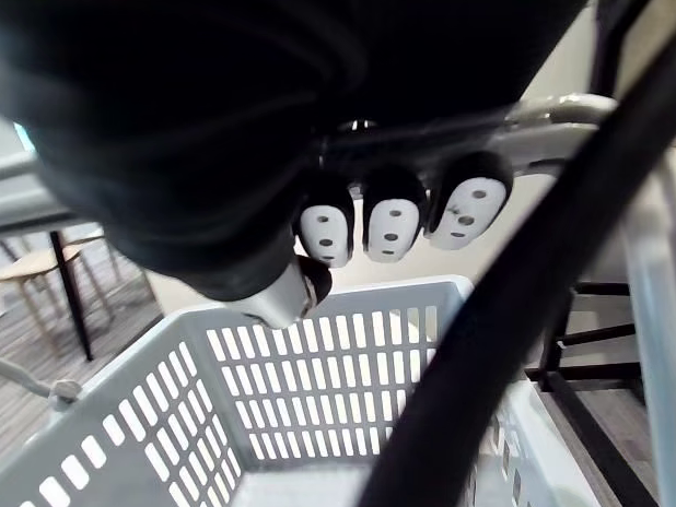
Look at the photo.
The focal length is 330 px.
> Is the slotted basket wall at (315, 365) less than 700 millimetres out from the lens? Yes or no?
Yes.
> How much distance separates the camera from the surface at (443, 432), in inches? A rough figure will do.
2 inches.
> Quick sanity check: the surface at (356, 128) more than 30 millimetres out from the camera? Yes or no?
Yes.
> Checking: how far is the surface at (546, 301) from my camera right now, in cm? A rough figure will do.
5 centimetres.
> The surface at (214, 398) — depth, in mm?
301 millimetres.
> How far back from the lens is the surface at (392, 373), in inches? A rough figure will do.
11 inches.
